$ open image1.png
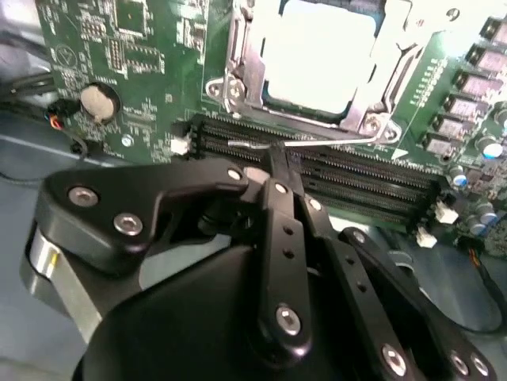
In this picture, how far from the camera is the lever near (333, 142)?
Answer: It's 16.8 centimeters away.
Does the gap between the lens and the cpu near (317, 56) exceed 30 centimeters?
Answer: No
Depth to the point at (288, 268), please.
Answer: 7.7 centimeters from the camera.
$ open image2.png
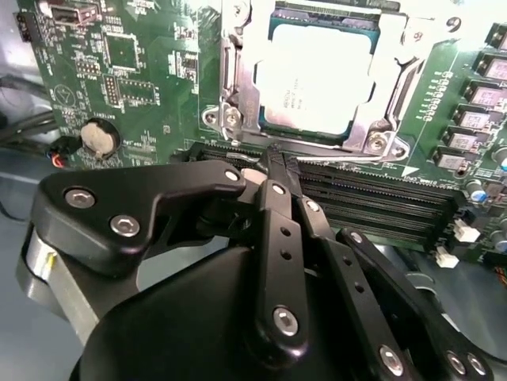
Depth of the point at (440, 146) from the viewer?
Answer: 14.5 centimeters from the camera.
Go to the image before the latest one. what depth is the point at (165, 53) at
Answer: It's roughly 15.8 centimeters from the lens.
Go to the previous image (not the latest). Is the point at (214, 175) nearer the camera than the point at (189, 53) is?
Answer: Yes
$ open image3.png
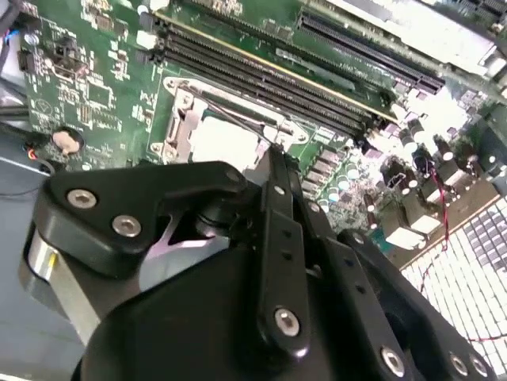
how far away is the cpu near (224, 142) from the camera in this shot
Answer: Roughly 21.8 centimeters.
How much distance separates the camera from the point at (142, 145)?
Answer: The camera is 23.9 centimeters from the point at (142, 145).
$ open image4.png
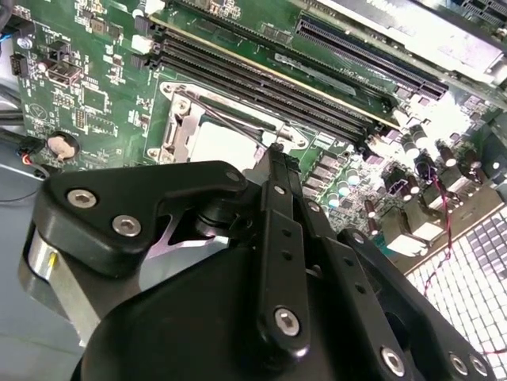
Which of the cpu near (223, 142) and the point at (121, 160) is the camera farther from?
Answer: I think the point at (121, 160).
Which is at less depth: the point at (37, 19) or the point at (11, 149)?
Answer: That would be the point at (37, 19).
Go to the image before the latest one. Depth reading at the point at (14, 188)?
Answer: About 24.3 centimeters from the camera.
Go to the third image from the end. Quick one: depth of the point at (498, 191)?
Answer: Somewhere near 15.1 centimeters.
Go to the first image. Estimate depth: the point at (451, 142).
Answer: The camera is 15.6 centimeters from the point at (451, 142).
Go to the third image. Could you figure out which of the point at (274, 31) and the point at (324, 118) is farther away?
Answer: My answer is the point at (324, 118).
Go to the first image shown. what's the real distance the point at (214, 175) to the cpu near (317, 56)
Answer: They're about 7.4 centimeters apart.
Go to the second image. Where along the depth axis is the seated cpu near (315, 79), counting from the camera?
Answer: The camera is 13.2 centimeters from the seated cpu near (315, 79).
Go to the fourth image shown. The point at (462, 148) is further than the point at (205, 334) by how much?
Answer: 14.2 centimeters, approximately.
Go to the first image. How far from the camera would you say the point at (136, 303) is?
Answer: Looks like 6.0 centimeters.
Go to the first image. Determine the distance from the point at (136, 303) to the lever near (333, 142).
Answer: Looks like 13.5 centimeters.
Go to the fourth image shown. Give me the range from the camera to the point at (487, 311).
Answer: Maybe 17.2 centimeters.
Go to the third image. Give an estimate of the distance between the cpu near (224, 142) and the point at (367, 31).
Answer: It's about 12.9 centimeters.
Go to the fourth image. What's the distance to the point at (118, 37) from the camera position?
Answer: The point at (118, 37) sits about 17.9 centimeters away.
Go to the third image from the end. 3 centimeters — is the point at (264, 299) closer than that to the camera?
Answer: No
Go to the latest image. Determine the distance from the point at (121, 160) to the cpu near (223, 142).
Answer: About 9.0 centimeters.
